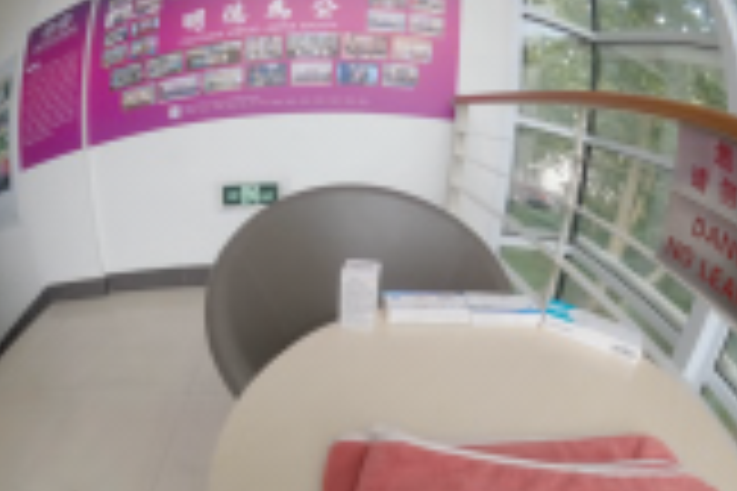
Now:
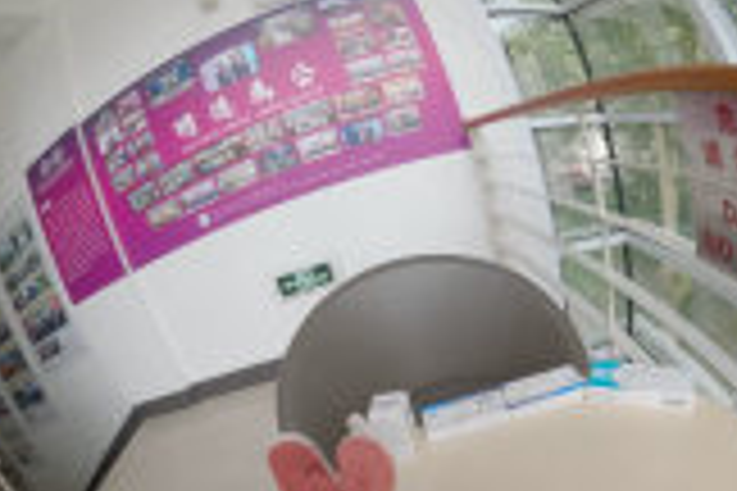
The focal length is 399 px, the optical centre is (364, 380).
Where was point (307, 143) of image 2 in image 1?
[301, 68]
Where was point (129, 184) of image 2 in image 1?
[118, 61]
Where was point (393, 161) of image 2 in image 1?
[375, 109]
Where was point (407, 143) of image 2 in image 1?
[395, 97]
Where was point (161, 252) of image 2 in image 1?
[122, 133]
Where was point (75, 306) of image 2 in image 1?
[21, 172]
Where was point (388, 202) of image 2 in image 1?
[356, 144]
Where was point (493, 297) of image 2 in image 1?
[443, 245]
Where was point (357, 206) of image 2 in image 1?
[324, 139]
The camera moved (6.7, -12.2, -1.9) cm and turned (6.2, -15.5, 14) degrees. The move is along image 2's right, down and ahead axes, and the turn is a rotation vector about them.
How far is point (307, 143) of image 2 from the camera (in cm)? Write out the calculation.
Same point in image 1: (301, 68)
Lens distortion: too large to triangulate
Depth by eye ≈ 186.3 cm
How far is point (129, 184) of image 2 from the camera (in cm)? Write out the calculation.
Same point in image 1: (118, 61)
Lens distortion: too large to triangulate
Depth by eye ≈ 193.1 cm
